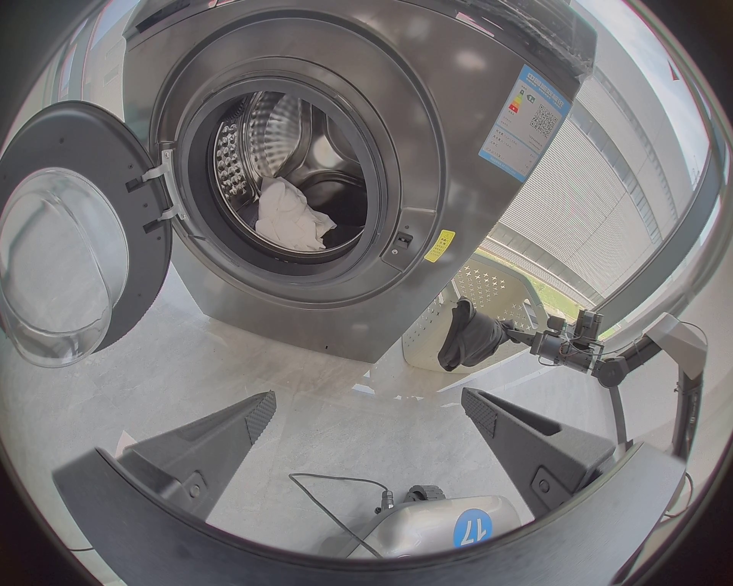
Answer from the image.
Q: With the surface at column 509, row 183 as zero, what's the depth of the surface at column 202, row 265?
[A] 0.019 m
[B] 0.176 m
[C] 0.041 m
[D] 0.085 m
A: [B] 0.176 m
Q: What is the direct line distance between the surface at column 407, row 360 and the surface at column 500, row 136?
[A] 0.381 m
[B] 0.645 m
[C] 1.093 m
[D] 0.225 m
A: [B] 0.645 m
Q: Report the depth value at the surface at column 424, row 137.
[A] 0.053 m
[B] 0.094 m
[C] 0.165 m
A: [C] 0.165 m
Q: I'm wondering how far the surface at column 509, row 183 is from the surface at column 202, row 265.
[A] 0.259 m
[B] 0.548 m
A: [B] 0.548 m
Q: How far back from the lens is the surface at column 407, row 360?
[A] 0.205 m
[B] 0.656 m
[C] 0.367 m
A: [B] 0.656 m
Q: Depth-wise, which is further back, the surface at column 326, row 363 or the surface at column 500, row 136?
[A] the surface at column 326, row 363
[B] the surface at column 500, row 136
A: [A] the surface at column 326, row 363
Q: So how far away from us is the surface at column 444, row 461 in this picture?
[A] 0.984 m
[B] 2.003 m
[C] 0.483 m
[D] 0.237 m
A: [C] 0.483 m
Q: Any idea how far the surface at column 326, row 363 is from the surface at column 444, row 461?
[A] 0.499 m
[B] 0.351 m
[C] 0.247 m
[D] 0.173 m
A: [A] 0.499 m
